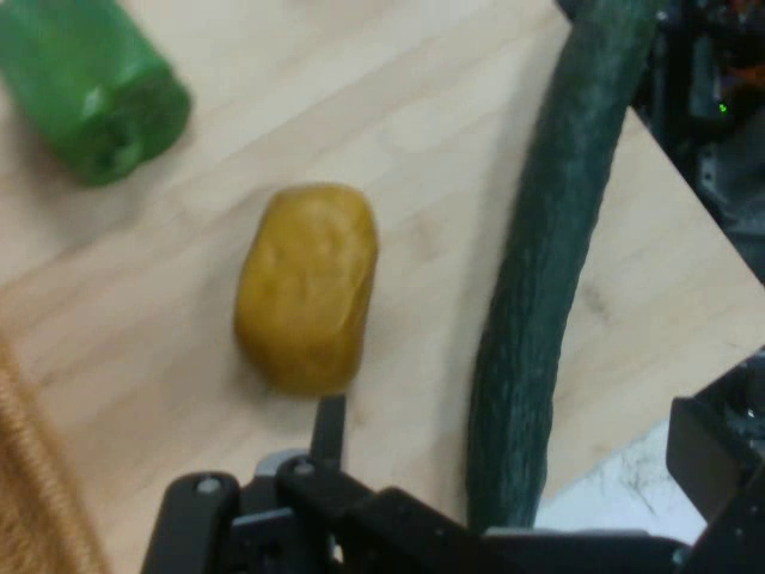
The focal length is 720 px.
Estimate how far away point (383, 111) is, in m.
0.363
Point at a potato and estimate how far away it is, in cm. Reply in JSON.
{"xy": [305, 287], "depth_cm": 29.3}
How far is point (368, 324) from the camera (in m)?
0.341
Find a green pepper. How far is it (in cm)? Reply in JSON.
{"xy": [89, 90], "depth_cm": 29.2}
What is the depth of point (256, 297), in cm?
29.4
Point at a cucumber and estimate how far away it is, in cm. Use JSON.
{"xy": [550, 275], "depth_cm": 31.1}
